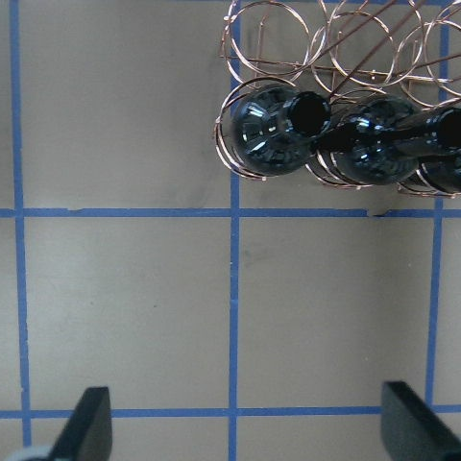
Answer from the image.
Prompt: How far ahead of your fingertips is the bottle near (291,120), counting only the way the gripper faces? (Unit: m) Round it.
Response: 0.11 m.

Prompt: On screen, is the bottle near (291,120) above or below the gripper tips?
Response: Above.

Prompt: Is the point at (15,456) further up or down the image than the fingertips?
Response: Down.

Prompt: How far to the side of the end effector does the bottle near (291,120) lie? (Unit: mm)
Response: Right: 34 mm.

